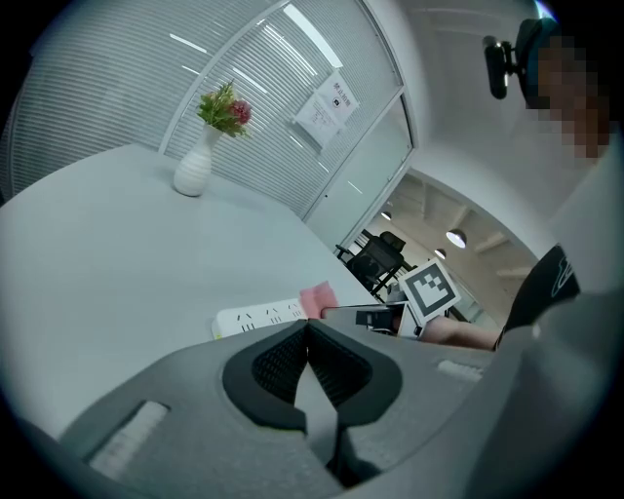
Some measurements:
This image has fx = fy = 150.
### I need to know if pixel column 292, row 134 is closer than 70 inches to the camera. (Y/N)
Y

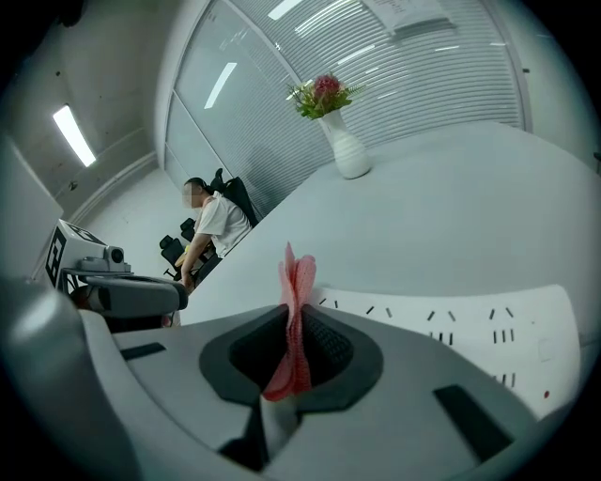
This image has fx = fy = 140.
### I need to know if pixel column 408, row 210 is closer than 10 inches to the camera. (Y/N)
Y

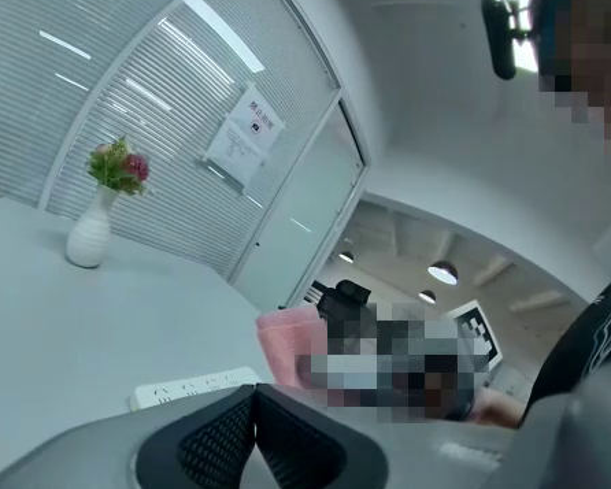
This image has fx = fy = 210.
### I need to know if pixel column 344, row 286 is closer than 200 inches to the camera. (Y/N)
Y

